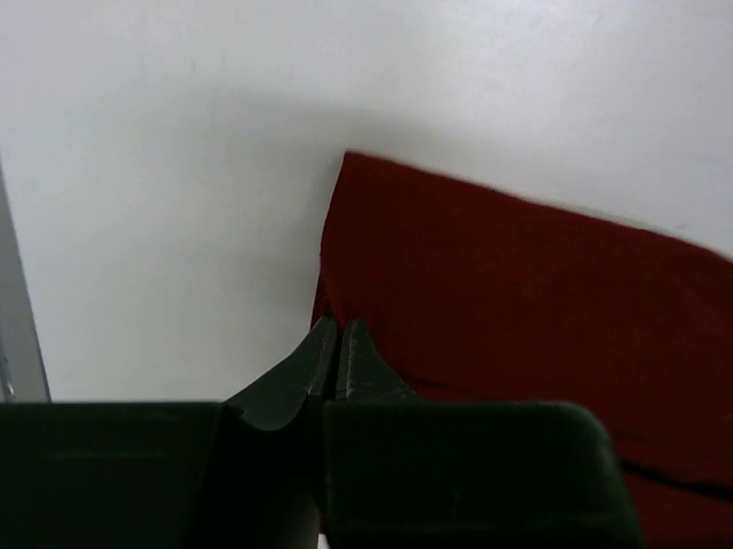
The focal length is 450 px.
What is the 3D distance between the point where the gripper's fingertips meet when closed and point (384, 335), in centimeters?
7.5

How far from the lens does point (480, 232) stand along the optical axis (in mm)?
198

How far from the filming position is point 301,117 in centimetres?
18.4

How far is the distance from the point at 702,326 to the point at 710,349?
14 millimetres

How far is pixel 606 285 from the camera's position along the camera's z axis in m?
0.20

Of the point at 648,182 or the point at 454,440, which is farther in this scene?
the point at 648,182

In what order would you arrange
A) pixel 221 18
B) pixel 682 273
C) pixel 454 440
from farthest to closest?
pixel 682 273, pixel 221 18, pixel 454 440

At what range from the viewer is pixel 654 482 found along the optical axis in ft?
0.78

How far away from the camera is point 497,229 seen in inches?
7.77

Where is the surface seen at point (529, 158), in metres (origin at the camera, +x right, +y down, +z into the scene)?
(0.070, -0.049, 0.183)

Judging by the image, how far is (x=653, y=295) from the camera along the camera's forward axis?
0.669ft

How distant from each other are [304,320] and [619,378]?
0.16 meters

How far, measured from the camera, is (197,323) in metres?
0.24

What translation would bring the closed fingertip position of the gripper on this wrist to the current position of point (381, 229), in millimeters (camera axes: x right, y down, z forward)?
(16, -39, 53)

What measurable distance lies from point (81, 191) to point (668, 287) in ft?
0.90

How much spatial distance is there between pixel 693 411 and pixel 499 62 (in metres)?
0.20

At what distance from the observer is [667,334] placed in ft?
0.69

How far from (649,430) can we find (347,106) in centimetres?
21.8

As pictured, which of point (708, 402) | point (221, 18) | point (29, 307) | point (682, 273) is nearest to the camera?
point (221, 18)

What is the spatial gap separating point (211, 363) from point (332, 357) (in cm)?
16.2

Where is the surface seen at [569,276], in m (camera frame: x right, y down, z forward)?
(0.096, -0.001, 0.203)

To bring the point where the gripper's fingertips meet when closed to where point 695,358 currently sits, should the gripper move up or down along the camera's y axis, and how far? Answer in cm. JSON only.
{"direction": "down", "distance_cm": 2.2}

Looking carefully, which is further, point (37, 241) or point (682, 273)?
point (37, 241)

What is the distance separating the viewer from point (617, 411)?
0.23m

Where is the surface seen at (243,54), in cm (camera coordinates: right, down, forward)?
(-4.5, -8.8, 17.5)

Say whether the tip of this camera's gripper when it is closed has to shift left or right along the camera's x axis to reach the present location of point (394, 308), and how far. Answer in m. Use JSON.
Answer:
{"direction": "right", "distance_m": 0.023}
